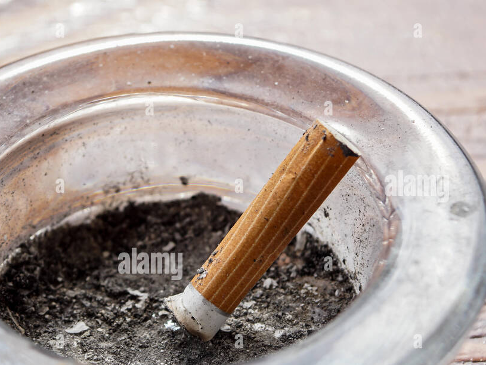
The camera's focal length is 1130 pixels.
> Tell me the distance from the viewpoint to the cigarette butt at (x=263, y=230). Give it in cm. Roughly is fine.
16
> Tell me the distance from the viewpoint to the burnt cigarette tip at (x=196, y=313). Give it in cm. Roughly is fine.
17
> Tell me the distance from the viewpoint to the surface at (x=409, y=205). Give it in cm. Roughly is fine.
16
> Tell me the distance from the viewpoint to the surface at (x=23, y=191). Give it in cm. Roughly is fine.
19
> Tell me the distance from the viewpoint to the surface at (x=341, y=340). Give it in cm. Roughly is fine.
14
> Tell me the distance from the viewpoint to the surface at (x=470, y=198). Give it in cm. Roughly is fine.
16
